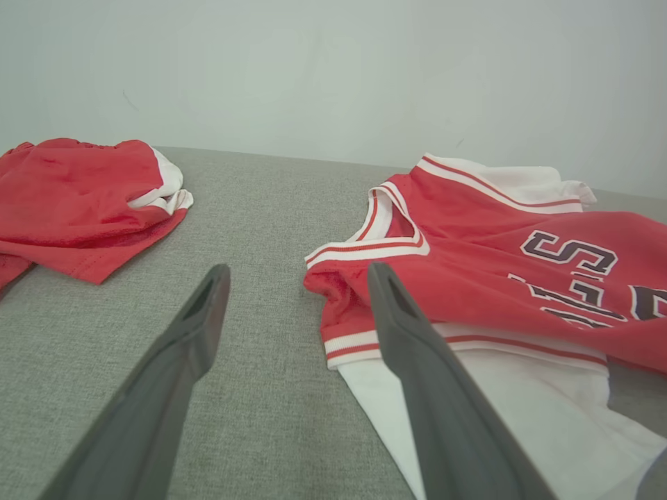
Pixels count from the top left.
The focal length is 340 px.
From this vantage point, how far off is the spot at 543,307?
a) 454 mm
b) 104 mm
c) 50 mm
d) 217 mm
d) 217 mm
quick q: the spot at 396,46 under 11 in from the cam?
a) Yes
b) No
b) No
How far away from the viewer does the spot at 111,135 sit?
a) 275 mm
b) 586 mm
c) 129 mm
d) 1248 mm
b) 586 mm
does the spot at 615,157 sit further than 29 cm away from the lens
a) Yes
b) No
a) Yes
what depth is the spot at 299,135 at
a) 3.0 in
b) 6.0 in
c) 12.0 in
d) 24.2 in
d) 24.2 in
